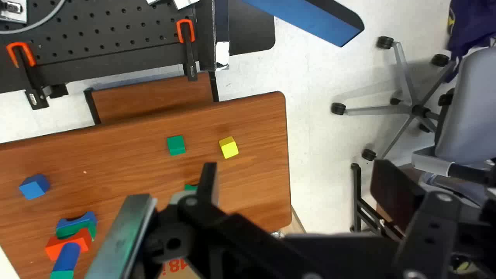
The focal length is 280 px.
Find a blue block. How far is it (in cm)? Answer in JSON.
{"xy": [35, 186], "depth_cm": 49.6}
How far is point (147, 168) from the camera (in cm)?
56.1
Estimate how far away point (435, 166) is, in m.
0.985
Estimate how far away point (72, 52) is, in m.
0.494
